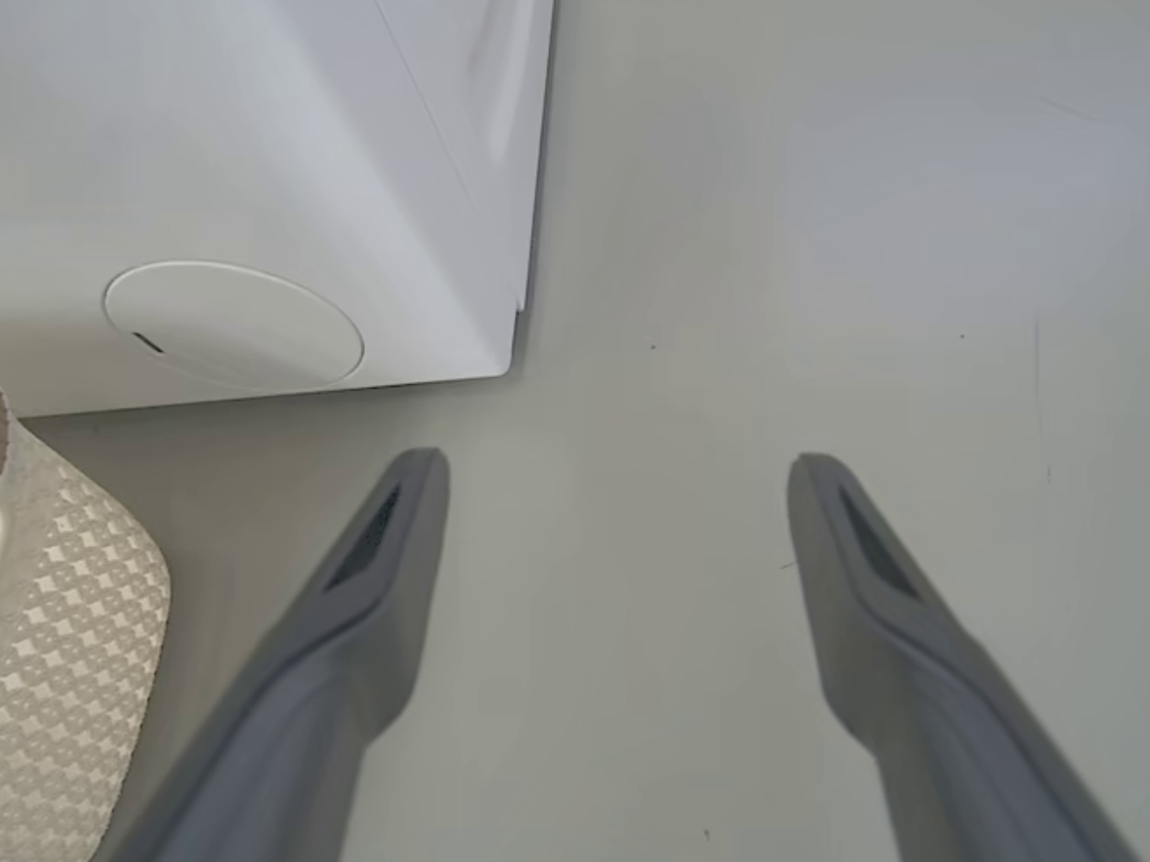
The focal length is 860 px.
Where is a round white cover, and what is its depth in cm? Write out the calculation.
Position in the image: (230, 321)
Opposite edges: (105, 293), (362, 357)
Apparent size = sqrt((362 - 105)**2 + (357 - 293)**2) = 265 px
Real size ~ 10.7 cm
Depth = focal length * real size / apparent size = 860 * 10.7 / 265 = 34.7 cm
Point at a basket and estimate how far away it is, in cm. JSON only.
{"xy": [63, 580], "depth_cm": 33.1}
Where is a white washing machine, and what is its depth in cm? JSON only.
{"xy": [85, 56], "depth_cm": 24.2}
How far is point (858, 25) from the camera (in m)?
0.508
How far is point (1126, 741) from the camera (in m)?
0.284
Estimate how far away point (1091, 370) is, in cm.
36.0
